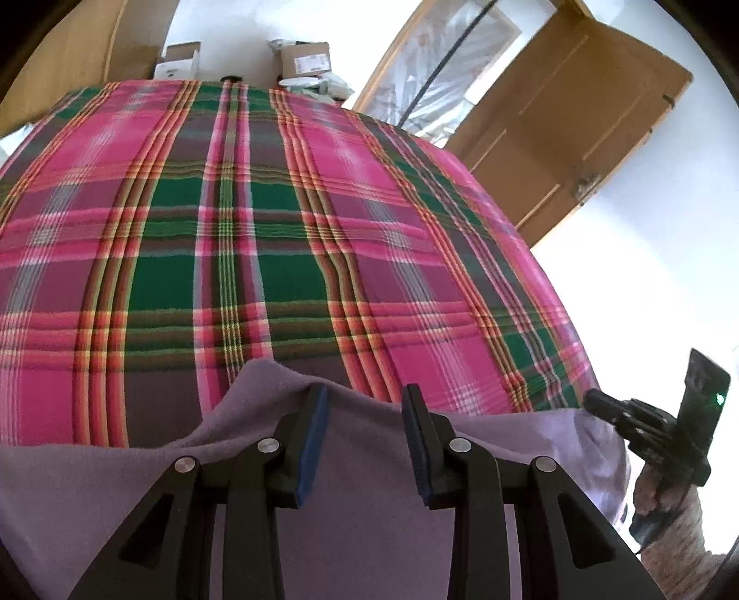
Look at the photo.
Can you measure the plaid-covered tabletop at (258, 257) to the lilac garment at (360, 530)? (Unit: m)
0.158

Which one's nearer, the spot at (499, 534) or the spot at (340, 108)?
spot at (499, 534)

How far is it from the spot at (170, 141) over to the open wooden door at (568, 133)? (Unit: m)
1.576

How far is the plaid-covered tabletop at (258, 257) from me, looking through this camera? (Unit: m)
0.157

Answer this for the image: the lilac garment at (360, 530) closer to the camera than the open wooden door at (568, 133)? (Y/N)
Y

